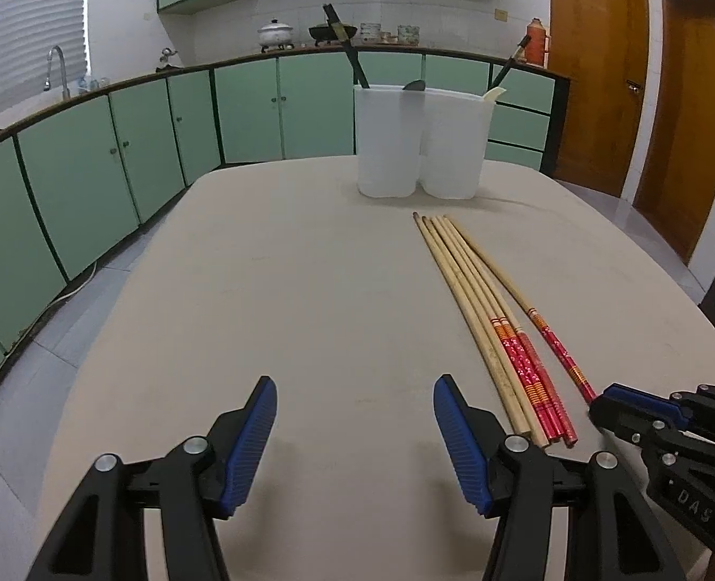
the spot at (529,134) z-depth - 1.50 m
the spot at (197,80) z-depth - 1.50 m
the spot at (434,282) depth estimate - 0.24 m
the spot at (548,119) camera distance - 1.40 m
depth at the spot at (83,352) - 0.78 m
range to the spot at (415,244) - 0.28 m
